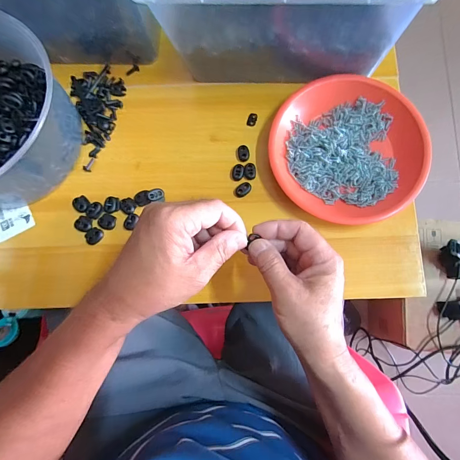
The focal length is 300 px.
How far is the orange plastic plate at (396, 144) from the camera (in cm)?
38.0
